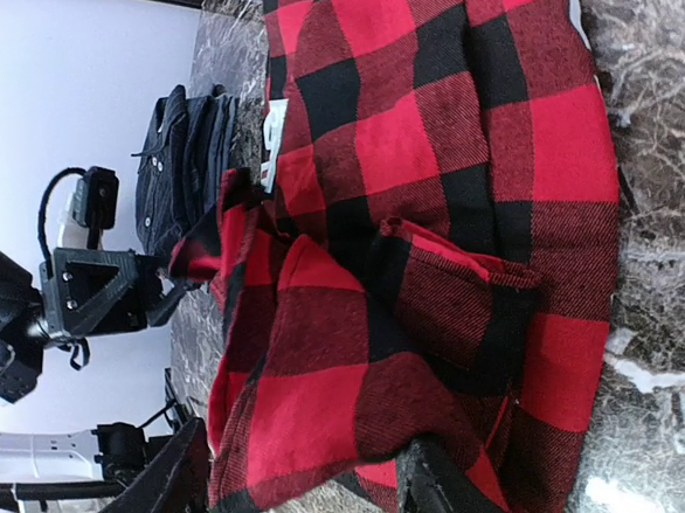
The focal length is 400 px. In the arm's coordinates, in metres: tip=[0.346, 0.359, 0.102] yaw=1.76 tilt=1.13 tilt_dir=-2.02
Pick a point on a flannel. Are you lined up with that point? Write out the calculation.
Flannel: pixel (419, 288)
Where the gripper would land if it went straight down: (301, 436)
Error right in the picture ≈ -0.020 m, ignoring height (the point only appears right of the landing spot because of the viewpoint)
Error up in the picture ≈ 0.036 m
Picture right, in the arm's axes = (cos(yaw), sin(yaw)) = (cos(1.76), sin(1.76)) = (-0.188, 0.982)
Picture up, in the arm's axes = (-sin(yaw), cos(yaw)) = (-0.982, -0.188)
Move = error right × picture right + error up × picture up = -0.020 × (-0.188, 0.982) + 0.036 × (-0.982, -0.188) = (-0.032, -0.026) m
Target = tip + move = (0.346, 0.359) + (-0.032, -0.026) = (0.314, 0.333) m
Distance to move = √((-0.032)² + (-0.026)²) = 0.041 m
Lined up (within 0.02 m)? 0.041 ≥ 0.02, so no
